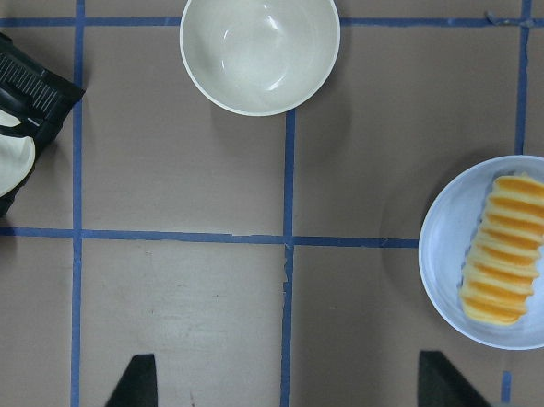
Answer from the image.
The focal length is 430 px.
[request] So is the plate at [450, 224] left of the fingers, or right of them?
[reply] right
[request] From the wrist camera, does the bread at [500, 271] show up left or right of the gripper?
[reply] right
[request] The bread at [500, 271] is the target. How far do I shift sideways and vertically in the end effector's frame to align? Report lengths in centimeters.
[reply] 23.2 centimeters right; 3.5 centimeters down
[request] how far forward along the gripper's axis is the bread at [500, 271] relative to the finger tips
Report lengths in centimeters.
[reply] 26.3 centimeters
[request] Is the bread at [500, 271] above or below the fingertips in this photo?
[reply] above
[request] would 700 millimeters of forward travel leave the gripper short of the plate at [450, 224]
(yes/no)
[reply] no
